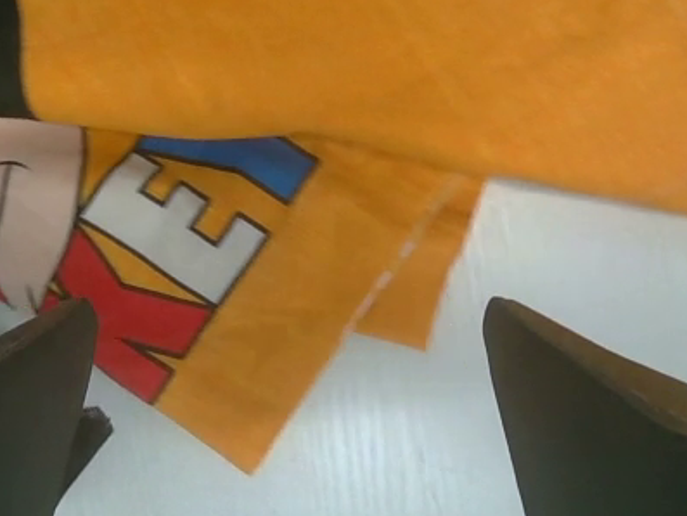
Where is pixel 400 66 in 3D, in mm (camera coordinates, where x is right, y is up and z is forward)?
(23, 79, 280)

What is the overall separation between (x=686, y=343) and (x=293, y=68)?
0.21 m

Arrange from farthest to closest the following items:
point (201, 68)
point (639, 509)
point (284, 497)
point (284, 497) → point (201, 68) → point (639, 509)

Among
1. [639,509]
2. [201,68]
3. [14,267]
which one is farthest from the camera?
[14,267]

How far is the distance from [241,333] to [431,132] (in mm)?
121

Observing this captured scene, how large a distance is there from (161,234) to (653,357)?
0.749 ft

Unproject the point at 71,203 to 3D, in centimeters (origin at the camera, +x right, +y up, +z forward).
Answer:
(-12.0, 2.4, 28.9)

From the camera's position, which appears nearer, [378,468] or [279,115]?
[279,115]

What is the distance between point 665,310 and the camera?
0.32m

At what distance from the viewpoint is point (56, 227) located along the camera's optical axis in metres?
0.29

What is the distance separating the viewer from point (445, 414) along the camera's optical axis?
0.31 meters

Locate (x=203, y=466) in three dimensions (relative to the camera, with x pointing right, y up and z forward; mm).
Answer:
(-65, -96, 310)

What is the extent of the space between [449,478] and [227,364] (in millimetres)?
114

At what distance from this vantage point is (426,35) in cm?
28.2

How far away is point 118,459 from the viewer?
0.31m

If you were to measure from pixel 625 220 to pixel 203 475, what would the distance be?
8.80 inches

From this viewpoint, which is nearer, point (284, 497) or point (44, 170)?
point (44, 170)

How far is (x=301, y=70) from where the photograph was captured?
0.888 ft

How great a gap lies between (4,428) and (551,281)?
0.840 ft

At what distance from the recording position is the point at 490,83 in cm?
28.6

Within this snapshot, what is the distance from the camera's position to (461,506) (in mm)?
318

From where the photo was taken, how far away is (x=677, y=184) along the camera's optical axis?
11.53 inches
